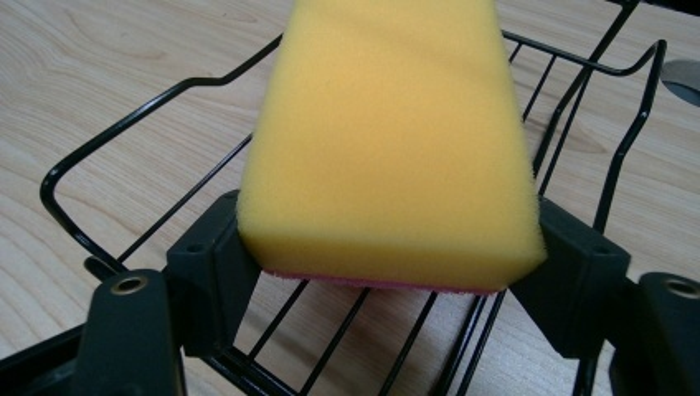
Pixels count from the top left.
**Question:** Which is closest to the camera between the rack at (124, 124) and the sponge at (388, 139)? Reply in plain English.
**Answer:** In this photo, of the rack at (124, 124) and the sponge at (388, 139), the one closer to the camera is the sponge.

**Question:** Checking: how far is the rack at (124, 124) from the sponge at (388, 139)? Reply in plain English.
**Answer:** From the rack at (124, 124) to the sponge at (388, 139) it is 3.3 in.

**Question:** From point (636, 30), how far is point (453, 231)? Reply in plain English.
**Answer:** The Euclidean distance from point (636, 30) to point (453, 231) measures 11.2 in.

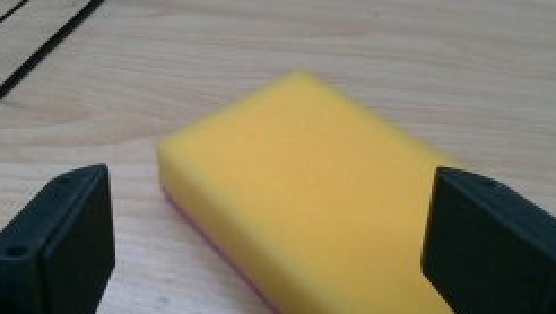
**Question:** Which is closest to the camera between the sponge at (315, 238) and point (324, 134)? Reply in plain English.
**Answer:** In this photo, of the sponge at (315, 238) and point (324, 134), the one closer to the camera is the sponge at (315, 238).

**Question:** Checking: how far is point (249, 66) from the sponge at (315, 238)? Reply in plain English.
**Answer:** From point (249, 66) to the sponge at (315, 238) it is 5.4 in.

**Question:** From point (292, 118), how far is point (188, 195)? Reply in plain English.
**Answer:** The Euclidean distance from point (292, 118) to point (188, 195) measures 1.8 in.

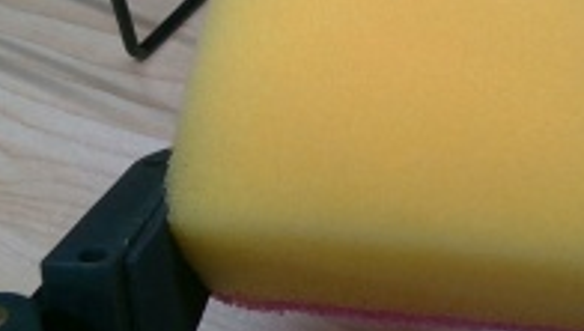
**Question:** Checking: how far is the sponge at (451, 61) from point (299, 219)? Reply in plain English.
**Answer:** From the sponge at (451, 61) to point (299, 219) it is 1.1 in.

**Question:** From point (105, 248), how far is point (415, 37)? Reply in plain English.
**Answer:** The Euclidean distance from point (105, 248) to point (415, 37) measures 1.7 in.

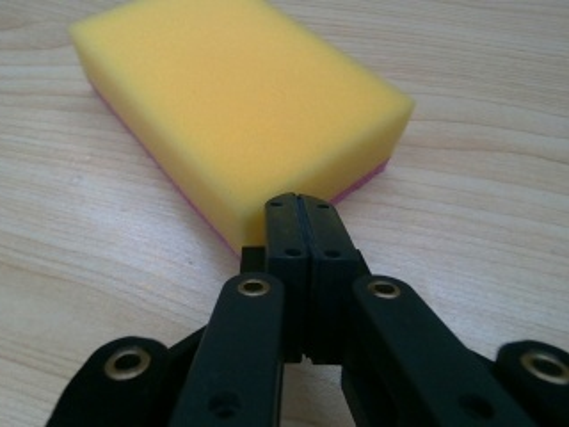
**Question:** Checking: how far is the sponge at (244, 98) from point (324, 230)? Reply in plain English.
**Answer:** From the sponge at (244, 98) to point (324, 230) it is 1.8 in.

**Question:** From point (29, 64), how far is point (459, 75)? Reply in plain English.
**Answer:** The Euclidean distance from point (29, 64) to point (459, 75) measures 7.8 in.

